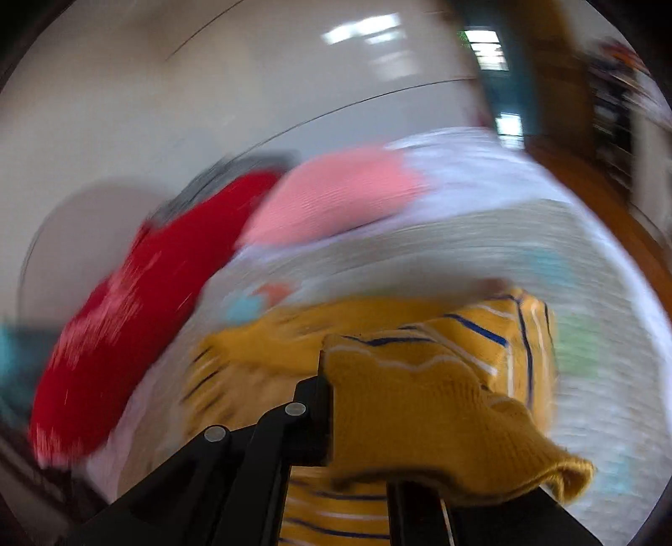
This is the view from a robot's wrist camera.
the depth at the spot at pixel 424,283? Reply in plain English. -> Estimated at 0.367m.
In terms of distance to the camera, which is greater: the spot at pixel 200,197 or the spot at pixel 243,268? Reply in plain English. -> It's the spot at pixel 200,197.
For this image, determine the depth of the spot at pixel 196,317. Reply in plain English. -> About 0.570m from the camera.
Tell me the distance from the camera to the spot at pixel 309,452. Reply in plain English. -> 0.067m, roughly.
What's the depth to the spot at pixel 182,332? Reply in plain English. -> About 0.548m.
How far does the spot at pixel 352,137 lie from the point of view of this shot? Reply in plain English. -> The spot at pixel 352,137 sits about 1.804m away.
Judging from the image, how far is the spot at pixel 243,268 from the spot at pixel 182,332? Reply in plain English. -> I get 0.227m.
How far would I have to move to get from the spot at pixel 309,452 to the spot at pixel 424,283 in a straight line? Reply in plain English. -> Best guess: 0.338m.
